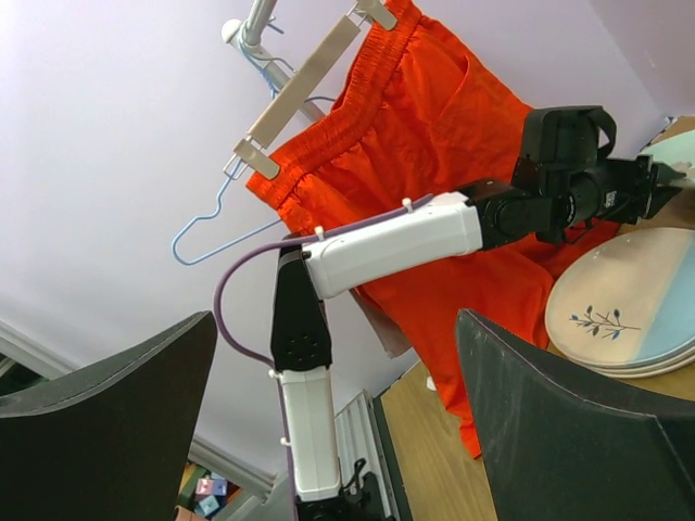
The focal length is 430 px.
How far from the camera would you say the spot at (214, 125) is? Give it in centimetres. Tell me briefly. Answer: 65.1 centimetres from the camera.
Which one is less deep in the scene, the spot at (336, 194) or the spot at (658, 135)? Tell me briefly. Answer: The spot at (336, 194) sits closer.
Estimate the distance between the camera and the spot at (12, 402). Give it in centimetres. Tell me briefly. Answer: Roughly 7.4 centimetres.
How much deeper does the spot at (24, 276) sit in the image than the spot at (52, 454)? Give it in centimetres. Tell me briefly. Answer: The spot at (24, 276) is farther by 63.2 centimetres.
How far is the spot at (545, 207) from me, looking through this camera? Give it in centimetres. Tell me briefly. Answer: Looks like 42.1 centimetres.
